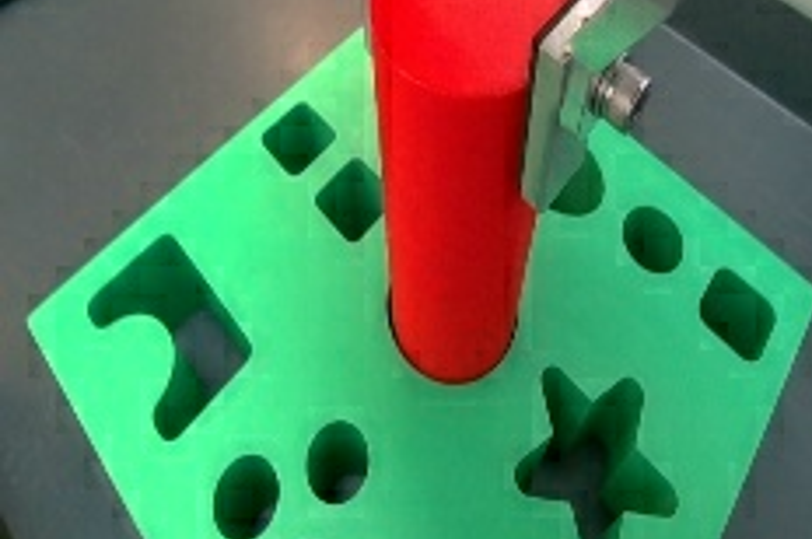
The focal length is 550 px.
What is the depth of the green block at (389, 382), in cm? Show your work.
True size ≈ 24.8 cm
Endpoints: (97, 262), (725, 521)
Apparent size = √((725 - 97)² + (521 - 262)²) = 679 px
Distance = focal length × true size / apparent size = 550 × 24.8 / 679 = 20.1 cm
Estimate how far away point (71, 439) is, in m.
0.24
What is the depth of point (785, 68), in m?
0.33
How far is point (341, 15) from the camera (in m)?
0.37
